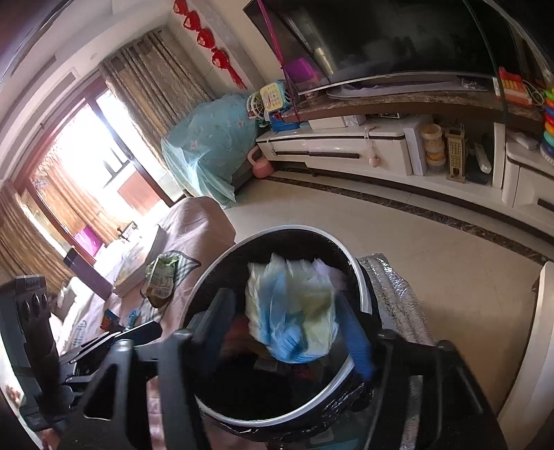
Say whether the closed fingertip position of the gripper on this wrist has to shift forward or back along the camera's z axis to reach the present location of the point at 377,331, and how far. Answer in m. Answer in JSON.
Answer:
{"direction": "back", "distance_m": 0.052}

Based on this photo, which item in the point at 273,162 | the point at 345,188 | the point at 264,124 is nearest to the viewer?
the point at 345,188

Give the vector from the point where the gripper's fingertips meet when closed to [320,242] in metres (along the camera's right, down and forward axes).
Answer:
(0.037, -0.032, 0.074)

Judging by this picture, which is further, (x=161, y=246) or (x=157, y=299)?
(x=161, y=246)

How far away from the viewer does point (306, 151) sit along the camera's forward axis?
1.157 meters

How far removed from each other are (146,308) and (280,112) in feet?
4.276

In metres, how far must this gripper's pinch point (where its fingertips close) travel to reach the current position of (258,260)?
0.133

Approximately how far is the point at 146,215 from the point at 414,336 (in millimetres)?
3949

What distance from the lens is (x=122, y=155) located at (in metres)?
2.763

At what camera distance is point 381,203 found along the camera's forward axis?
34.61 inches

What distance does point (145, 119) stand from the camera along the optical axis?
5.654ft

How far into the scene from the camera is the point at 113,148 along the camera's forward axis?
260.3 centimetres

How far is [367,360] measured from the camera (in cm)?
6.8

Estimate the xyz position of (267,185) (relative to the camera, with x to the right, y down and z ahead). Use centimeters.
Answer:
(-10.3, -39.1, 157.1)

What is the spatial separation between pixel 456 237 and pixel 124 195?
13.583 feet

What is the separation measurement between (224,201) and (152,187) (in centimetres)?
129.8

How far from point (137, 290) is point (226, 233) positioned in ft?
0.906

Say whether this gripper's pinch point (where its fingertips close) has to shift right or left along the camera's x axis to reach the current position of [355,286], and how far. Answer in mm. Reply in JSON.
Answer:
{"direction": "right", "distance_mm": 56}

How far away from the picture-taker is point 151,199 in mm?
3186

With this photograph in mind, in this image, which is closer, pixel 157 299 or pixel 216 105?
pixel 157 299

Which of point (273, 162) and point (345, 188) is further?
point (273, 162)

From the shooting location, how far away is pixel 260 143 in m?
1.506

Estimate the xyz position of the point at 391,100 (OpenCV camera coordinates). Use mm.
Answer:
(393, -491, 575)

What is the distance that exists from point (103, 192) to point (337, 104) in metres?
3.864

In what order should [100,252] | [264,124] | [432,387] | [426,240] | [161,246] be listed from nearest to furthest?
[432,387], [161,246], [426,240], [264,124], [100,252]

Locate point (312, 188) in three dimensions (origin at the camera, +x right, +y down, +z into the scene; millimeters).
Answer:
(187, -294, 1245)

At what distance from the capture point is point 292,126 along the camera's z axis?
120.6 centimetres
